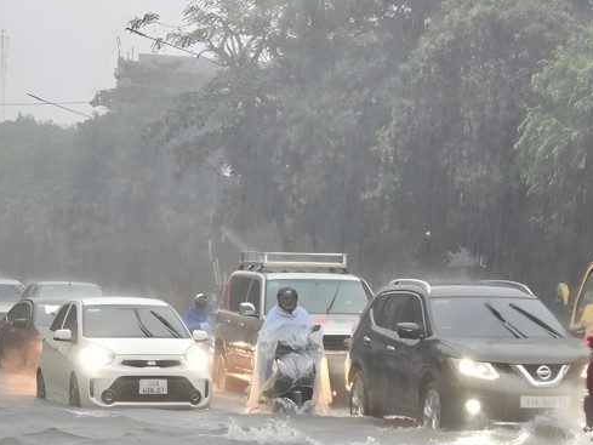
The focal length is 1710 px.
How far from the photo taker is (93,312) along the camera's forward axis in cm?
2161

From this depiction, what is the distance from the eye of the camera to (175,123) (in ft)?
189

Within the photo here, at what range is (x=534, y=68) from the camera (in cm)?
4266

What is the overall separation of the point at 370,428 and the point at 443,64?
2693 centimetres

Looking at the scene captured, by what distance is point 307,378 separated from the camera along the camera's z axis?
18.5 m

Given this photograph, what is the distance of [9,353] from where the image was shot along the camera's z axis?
3067 cm

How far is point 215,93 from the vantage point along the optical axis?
5657 cm

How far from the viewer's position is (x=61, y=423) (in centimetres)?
1734

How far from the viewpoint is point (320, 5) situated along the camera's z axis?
5706cm

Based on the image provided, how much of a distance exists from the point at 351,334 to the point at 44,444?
8.60 metres

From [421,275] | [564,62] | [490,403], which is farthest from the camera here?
[421,275]

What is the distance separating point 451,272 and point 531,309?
102 feet

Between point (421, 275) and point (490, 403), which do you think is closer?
point (490, 403)

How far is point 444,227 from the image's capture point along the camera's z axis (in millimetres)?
44990

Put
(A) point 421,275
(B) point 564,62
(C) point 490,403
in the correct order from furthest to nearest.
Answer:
(A) point 421,275, (B) point 564,62, (C) point 490,403

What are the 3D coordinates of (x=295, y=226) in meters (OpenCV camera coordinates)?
(-0.03, 0.12, 55.17)

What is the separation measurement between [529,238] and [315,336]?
83.5 feet

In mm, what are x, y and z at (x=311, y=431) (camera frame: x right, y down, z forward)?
(141, 2046, 16790)

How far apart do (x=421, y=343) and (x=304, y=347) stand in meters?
1.46

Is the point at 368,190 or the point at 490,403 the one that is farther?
the point at 368,190

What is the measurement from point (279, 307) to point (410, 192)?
26.6 metres

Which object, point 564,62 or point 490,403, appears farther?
point 564,62

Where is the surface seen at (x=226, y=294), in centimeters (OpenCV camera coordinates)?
(-110, 113, 2715)
